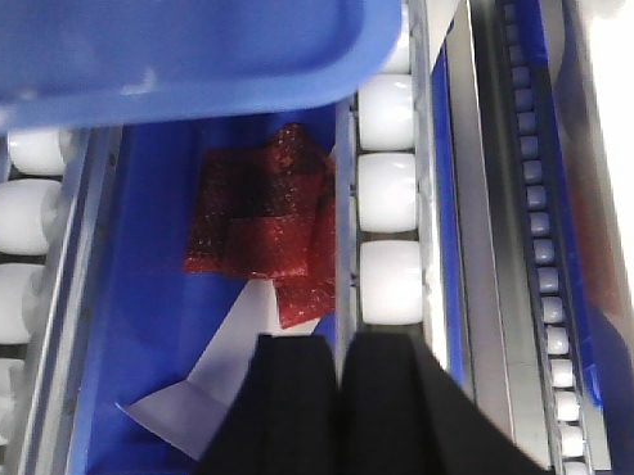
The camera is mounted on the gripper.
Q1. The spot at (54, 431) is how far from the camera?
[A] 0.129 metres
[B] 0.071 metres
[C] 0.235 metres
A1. [C]

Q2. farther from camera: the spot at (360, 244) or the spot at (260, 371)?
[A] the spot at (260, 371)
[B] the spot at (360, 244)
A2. [B]

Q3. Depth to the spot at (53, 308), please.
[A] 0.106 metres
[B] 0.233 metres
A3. [B]

